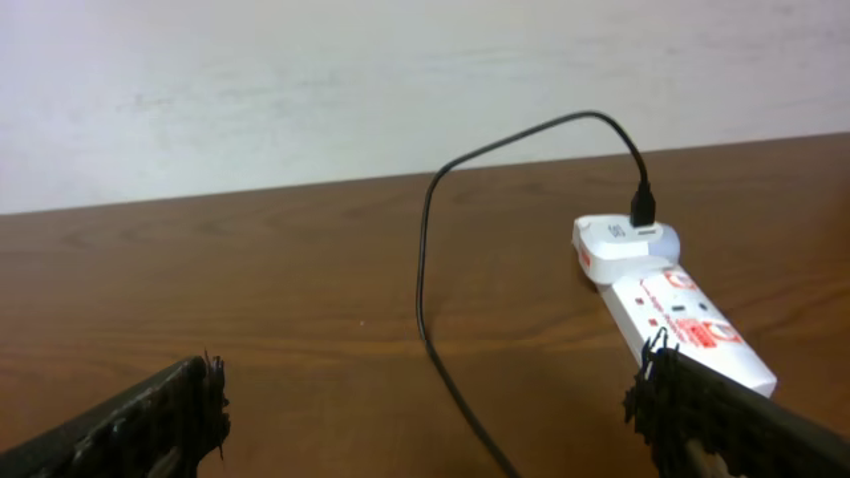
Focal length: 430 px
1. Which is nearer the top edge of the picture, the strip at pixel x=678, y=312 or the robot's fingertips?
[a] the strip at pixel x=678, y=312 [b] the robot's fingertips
[a]
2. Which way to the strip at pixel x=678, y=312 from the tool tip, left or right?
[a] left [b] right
[b]
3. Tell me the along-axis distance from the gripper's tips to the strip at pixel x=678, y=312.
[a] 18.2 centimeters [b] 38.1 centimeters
[a]
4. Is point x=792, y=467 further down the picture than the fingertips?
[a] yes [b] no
[a]
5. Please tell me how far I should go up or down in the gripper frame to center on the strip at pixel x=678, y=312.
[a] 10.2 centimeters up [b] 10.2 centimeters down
[b]
